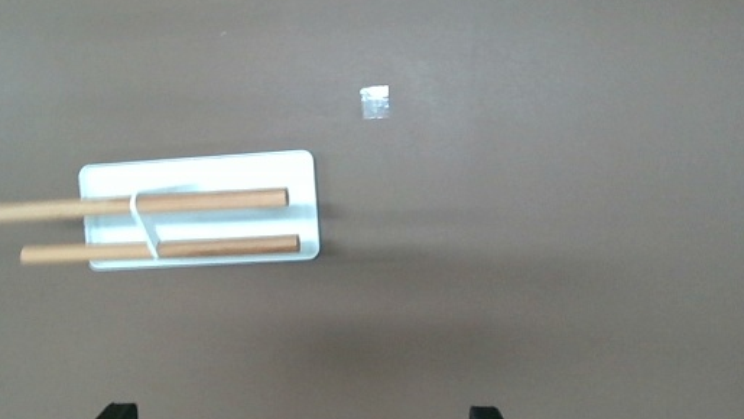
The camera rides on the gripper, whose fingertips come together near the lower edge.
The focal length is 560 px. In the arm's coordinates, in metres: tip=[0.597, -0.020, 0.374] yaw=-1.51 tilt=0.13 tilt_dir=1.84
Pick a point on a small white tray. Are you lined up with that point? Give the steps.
Small white tray: at (265, 169)
Spot straight below the gripper: (381, 223)
Offset right in the image ≈ -0.111 m
Offset up in the image ≈ 0.053 m
Image right, in the arm's axes = (cos(yaw), sin(yaw)) = (cos(-1.51), sin(-1.51)) = (0.061, -0.998)
Image up, in the arm's axes = (-sin(yaw), cos(yaw)) = (0.998, 0.061)
Move = offset right · image right + offset up · image up = -0.111 · (0.061, -0.998) + 0.053 · (0.998, 0.061) = (0.046, 0.114) m
New position = tip + move = (0.597, -0.020) + (0.046, 0.114) = (0.643, 0.094) m
Length of the move = √(0.046² + 0.114²) = 0.123 m
Lined up (within 0.02 m)? 0.123 ≥ 0.02, so no
